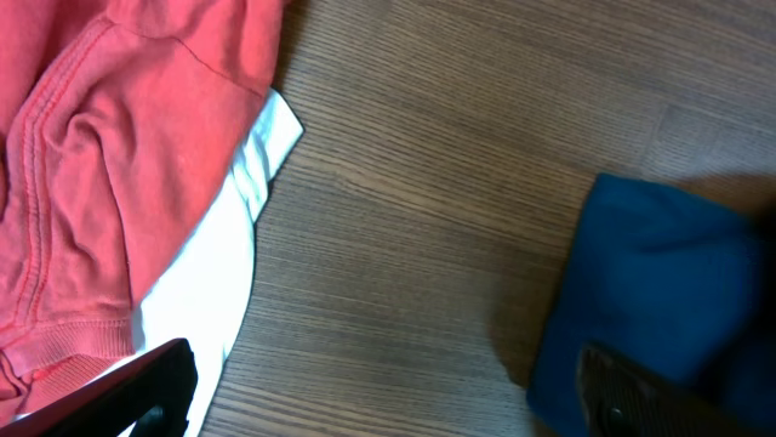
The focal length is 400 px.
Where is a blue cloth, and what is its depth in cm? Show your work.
Location: (658, 296)
Opposite edges: (559, 293), (727, 346)
Size in the image = √((727 − 559)² + (346 − 293)²) = 176 px
Actual size ≈ 10.0 cm
Distance = focal length × actual size / size in the image = 400 × 10.0 / 176 = 22.7 cm
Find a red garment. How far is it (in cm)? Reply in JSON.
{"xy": [136, 77], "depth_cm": 16.7}
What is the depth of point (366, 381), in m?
0.225
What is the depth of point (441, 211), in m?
0.212
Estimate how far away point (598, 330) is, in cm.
23.0
